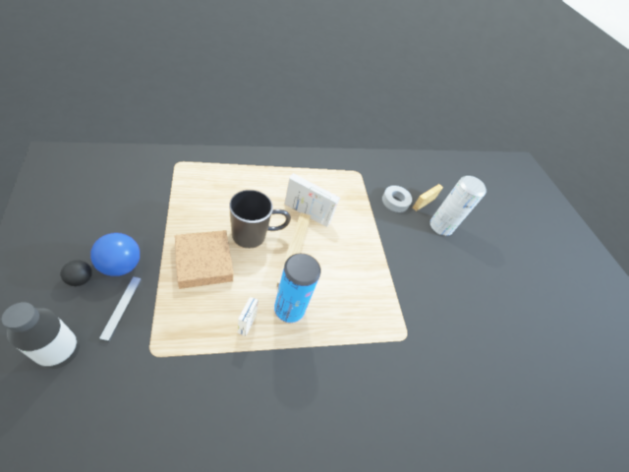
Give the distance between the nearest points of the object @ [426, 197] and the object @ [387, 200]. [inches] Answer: 0.4 inches
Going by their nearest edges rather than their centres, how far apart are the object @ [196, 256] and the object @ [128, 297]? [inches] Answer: 2.2 inches
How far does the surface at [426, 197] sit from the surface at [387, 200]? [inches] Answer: 3.3 inches
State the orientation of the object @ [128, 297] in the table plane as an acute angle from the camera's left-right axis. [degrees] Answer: 81 degrees
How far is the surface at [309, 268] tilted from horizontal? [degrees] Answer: 0 degrees
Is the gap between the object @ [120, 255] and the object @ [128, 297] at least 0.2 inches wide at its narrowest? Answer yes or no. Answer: yes
